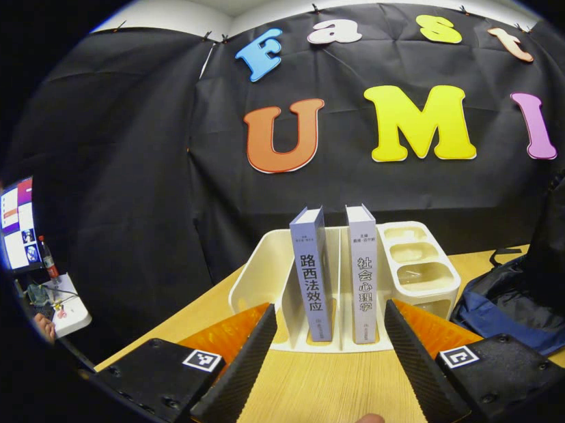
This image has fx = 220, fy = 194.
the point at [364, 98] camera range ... 58 centimetres
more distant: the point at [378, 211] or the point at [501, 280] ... the point at [378, 211]
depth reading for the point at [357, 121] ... 60 centimetres
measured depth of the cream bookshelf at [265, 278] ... 42 centimetres
